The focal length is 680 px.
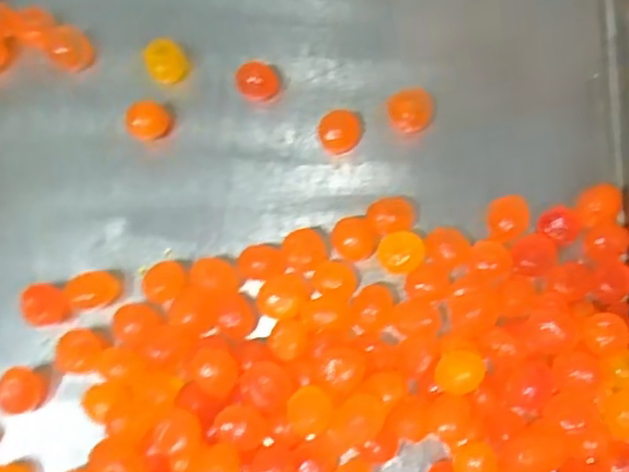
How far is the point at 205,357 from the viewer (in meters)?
0.37

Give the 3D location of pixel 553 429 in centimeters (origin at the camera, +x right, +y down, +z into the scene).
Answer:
(12.7, 10.2, 33.4)

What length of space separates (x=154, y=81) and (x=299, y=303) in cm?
17.4

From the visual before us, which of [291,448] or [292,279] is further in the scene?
[292,279]

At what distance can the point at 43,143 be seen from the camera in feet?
1.51

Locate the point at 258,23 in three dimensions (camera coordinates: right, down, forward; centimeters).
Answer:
(-3.2, -13.6, 47.3)

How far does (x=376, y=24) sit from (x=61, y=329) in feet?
0.90

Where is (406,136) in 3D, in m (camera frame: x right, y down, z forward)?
(0.059, -0.059, 0.423)

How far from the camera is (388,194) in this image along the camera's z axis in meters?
0.41

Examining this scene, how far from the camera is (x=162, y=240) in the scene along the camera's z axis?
427 millimetres

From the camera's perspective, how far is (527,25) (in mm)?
439

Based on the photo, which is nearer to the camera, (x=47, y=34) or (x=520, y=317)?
(x=520, y=317)

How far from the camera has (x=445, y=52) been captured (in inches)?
17.55

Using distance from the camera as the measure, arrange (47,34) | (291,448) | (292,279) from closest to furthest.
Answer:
1. (291,448)
2. (292,279)
3. (47,34)

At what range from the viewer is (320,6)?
47.2 cm

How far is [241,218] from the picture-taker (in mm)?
425

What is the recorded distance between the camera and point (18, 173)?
0.46 meters

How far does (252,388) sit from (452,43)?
253mm

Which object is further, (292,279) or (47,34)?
(47,34)

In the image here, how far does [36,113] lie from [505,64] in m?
0.30

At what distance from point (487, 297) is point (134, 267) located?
0.690 ft

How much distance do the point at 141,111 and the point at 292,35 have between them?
0.356 ft

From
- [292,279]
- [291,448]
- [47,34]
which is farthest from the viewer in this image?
[47,34]
